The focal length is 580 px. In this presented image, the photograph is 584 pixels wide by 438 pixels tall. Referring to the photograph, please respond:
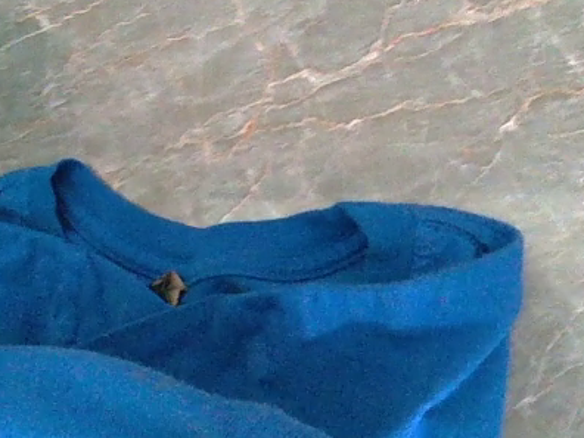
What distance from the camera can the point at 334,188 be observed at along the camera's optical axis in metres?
0.217

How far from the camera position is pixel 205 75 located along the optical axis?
243 mm

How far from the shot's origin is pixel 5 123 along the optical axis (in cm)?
28.0

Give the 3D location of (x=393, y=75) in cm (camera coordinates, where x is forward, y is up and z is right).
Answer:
(21.5, 5.1, 3.6)

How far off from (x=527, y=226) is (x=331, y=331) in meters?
0.073

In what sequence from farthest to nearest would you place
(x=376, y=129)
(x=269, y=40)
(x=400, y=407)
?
1. (x=269, y=40)
2. (x=376, y=129)
3. (x=400, y=407)

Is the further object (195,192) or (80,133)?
(80,133)

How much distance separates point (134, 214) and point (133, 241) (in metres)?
0.012

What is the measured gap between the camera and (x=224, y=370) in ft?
0.685

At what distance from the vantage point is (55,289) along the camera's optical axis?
24.0 centimetres

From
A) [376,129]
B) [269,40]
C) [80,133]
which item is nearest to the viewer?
[376,129]

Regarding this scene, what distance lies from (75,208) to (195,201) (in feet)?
0.187

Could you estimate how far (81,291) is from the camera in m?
0.236

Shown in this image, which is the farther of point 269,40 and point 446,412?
point 269,40

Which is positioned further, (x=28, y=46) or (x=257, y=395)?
(x=28, y=46)

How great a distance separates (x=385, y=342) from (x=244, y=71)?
121 mm

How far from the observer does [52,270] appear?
0.242 metres

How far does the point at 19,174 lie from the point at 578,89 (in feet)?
0.737

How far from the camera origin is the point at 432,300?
0.614ft

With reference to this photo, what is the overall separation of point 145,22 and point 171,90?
0.036 meters

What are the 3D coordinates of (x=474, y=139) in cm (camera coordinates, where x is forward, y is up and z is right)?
(20.2, 2.6, 6.1)

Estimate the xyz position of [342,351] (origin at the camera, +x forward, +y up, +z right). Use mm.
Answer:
(197, -46, 17)

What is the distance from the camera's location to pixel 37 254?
0.244m
